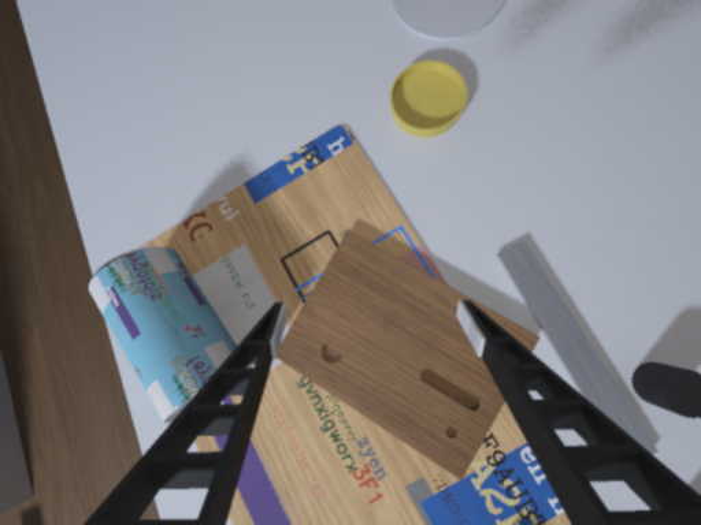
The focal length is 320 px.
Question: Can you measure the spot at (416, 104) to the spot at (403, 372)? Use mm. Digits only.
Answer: 229

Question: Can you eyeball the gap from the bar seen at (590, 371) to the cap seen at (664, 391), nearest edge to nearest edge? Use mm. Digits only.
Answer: 11

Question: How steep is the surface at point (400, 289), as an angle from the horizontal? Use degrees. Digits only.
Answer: 0

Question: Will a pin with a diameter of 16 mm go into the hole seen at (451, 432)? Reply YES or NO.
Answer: NO

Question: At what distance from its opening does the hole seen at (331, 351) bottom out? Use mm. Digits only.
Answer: 3

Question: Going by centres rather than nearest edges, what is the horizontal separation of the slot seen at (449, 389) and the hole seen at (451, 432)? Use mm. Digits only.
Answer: 31

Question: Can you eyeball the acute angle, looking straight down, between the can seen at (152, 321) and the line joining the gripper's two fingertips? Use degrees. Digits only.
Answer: 54

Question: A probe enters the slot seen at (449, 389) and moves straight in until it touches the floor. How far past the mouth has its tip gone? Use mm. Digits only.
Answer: 7

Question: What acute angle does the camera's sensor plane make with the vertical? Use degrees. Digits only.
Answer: 80

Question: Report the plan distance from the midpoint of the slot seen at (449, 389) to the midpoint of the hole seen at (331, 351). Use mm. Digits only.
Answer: 95

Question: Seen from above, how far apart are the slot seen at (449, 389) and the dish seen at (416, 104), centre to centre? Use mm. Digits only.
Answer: 241

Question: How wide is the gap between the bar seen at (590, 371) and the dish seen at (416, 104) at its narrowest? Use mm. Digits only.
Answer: 113

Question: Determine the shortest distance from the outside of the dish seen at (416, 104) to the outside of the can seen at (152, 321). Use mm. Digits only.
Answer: 217

